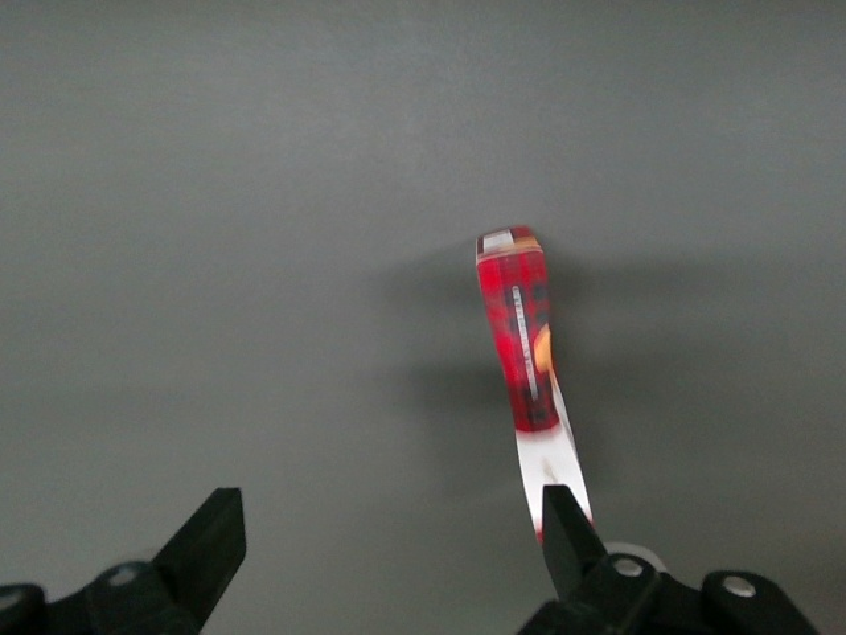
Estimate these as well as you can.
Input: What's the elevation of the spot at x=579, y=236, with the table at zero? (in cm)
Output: 0.0 cm
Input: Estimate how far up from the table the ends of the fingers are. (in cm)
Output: 26.1 cm
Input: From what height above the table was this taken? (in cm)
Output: 40.1 cm
